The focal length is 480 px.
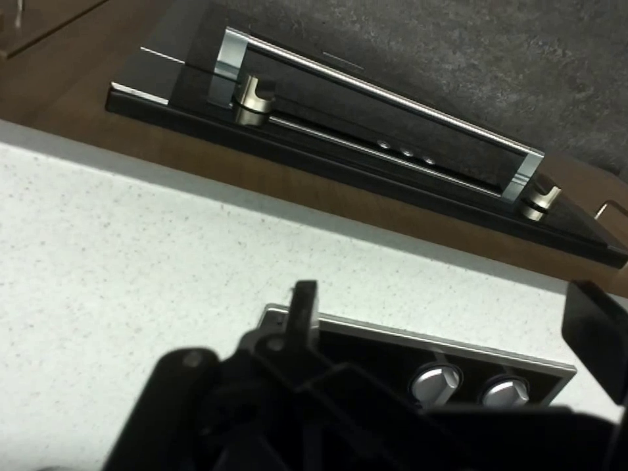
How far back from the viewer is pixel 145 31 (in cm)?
63.2

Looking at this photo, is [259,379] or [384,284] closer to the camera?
[259,379]

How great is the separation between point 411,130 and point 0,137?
1.496 feet

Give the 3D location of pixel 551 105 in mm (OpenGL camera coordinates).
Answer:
(626, 343, -1235)

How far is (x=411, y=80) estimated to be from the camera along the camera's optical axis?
1.155 metres

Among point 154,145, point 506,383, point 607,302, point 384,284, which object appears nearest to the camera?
point 607,302

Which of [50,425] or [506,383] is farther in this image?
[506,383]

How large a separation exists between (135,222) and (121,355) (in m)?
0.115

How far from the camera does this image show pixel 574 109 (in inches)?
49.20

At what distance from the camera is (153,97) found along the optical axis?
399mm

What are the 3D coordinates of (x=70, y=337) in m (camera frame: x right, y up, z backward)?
(-0.167, -0.071, -0.345)

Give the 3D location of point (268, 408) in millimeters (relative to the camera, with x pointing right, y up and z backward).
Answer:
(-11, -41, -117)

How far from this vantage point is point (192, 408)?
0.315 feet

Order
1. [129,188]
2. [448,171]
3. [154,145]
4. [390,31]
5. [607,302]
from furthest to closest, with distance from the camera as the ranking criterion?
[390,31] → [448,171] → [154,145] → [129,188] → [607,302]

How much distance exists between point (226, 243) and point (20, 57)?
0.267 metres

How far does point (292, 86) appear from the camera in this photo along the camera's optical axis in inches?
22.07

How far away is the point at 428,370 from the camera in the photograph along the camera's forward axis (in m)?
0.400

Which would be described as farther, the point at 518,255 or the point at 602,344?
the point at 518,255

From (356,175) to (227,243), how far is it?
183 millimetres

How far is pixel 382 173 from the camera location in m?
0.469

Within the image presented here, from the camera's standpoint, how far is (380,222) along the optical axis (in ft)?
1.382

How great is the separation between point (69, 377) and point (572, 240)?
0.514 metres

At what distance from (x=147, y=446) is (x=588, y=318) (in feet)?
0.404
